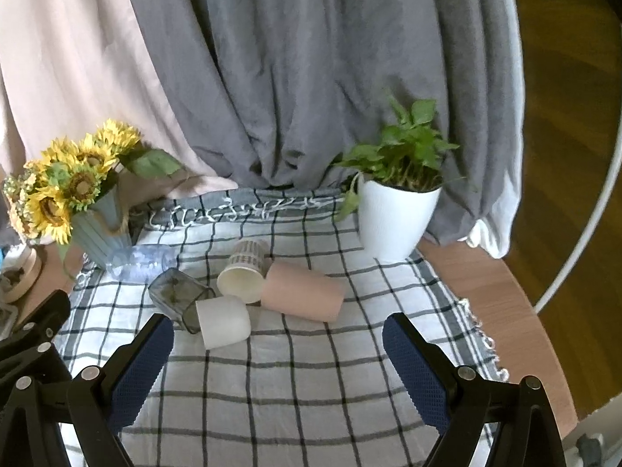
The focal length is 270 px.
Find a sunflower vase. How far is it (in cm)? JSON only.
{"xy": [97, 232], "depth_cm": 41.3}
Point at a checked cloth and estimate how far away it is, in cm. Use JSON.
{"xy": [274, 400], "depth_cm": 29.1}
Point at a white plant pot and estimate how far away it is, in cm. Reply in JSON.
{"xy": [397, 219], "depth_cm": 38.3}
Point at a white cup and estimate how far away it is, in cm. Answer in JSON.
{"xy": [225, 321], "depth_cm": 32.4}
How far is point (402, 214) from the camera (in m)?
0.38
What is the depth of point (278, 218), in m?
0.56
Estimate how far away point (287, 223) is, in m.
0.56
